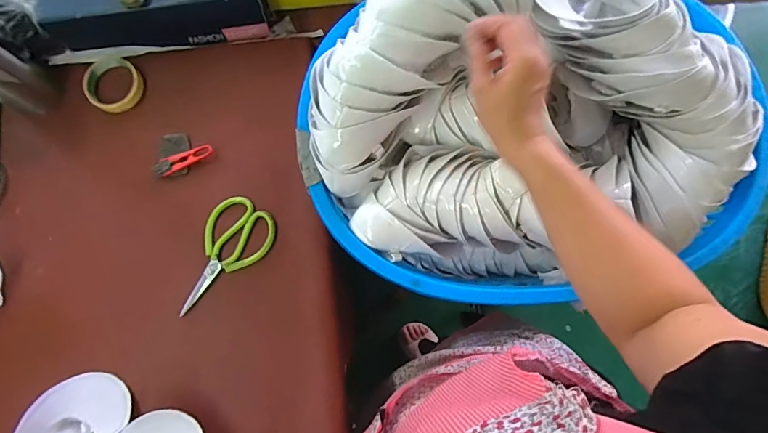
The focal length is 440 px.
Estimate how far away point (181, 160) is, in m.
0.68
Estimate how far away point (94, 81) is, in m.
0.71
